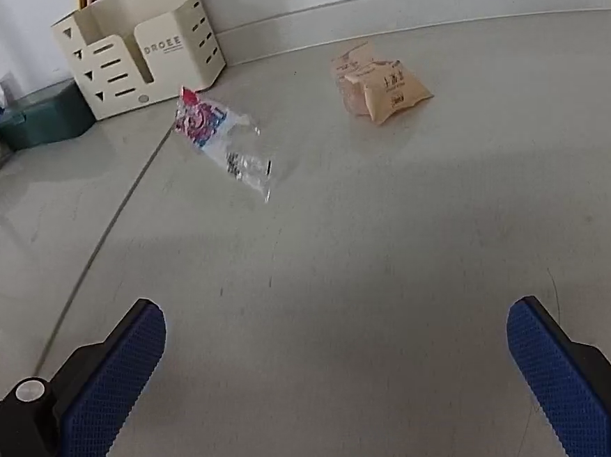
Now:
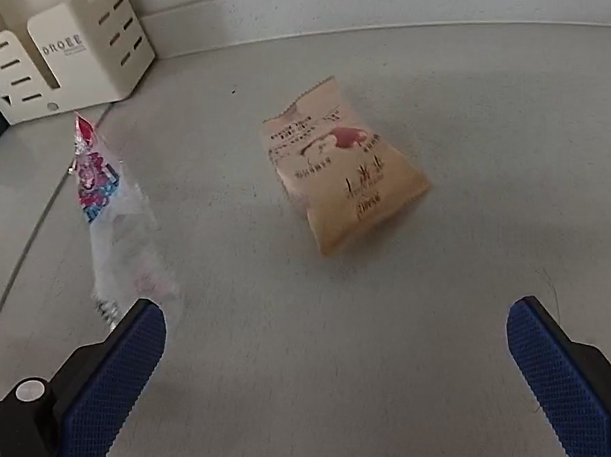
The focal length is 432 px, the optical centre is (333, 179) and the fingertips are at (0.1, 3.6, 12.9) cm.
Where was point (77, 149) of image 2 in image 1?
[178, 114]
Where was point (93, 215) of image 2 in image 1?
[204, 143]
